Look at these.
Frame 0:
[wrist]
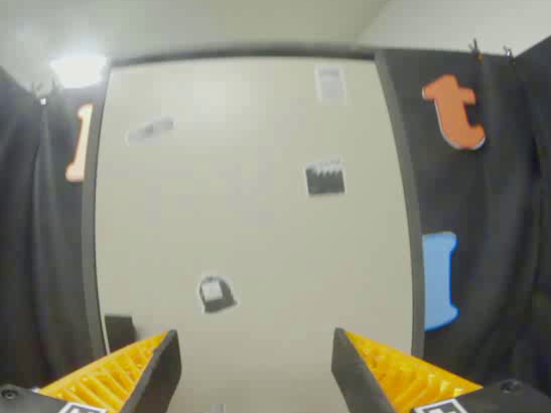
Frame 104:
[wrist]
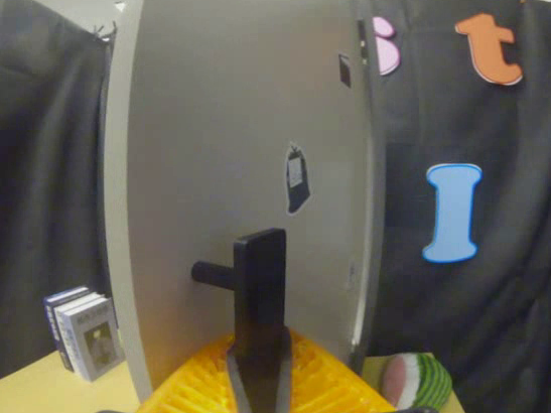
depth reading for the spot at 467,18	12.8 inches
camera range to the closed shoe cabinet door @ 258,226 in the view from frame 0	13.2 inches
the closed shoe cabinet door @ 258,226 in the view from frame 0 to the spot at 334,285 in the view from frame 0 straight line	4.1 inches
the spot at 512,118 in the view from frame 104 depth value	12.9 inches
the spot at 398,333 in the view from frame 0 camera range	12.3 inches
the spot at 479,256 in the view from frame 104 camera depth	14.0 inches
